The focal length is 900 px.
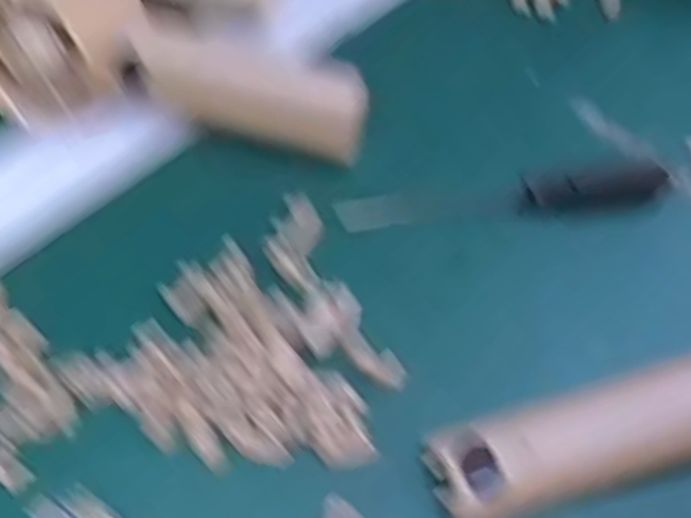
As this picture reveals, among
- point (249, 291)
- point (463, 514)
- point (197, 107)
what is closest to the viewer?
point (463, 514)

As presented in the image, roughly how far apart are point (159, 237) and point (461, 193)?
136 mm

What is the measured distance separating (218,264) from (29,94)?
0.377 ft

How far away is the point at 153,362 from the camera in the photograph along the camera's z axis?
32.3cm

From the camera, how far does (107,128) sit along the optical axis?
1.256ft

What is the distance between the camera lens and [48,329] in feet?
1.307

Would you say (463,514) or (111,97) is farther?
(111,97)

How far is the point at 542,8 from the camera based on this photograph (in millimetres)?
435

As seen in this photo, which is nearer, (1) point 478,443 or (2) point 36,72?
(1) point 478,443

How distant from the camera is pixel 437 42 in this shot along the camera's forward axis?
424mm

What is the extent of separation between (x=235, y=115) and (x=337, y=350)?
11.0cm

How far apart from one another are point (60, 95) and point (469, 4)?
7.47 inches

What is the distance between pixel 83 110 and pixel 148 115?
27 mm

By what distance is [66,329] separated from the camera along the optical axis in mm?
401

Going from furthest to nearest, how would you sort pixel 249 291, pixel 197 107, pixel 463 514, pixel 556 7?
pixel 556 7
pixel 197 107
pixel 249 291
pixel 463 514

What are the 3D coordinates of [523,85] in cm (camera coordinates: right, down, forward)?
(8.0, -7.7, 41.4)

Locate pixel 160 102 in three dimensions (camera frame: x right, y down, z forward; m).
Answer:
(-0.076, -0.063, 0.380)

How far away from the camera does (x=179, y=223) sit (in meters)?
0.408

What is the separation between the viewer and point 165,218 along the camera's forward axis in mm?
408

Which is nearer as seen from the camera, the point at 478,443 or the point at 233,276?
the point at 478,443

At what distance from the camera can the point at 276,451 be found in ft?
1.027

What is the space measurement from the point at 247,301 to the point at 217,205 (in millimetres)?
80

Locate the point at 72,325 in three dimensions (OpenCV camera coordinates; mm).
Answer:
(-121, 30, 402)
